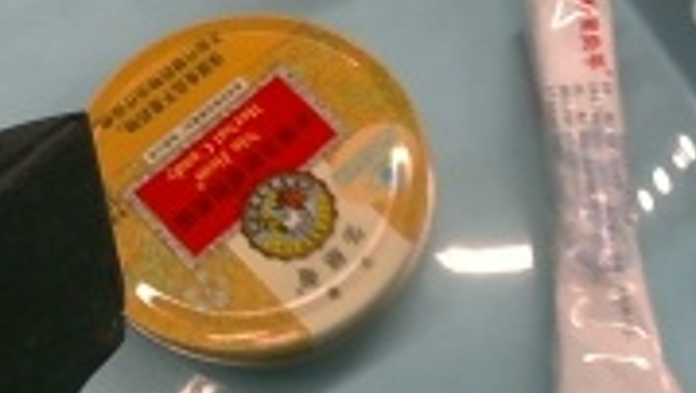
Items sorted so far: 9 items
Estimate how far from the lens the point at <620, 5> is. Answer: approximately 8.1 inches
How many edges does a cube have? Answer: Twelve edges.
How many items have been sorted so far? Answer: So far, 9 items have been sorted.
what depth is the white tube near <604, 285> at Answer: approximately 6.2 inches
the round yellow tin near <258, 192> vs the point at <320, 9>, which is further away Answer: the point at <320, 9>
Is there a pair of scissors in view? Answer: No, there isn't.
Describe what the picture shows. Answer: A round yellow tin with a red label and a narrow whitish packet lie on a shiny pale blue surface, with a dark gripper part at the left edge.
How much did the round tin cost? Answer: I can't tell its price from the photo.
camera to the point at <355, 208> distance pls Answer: approximately 6.4 inches
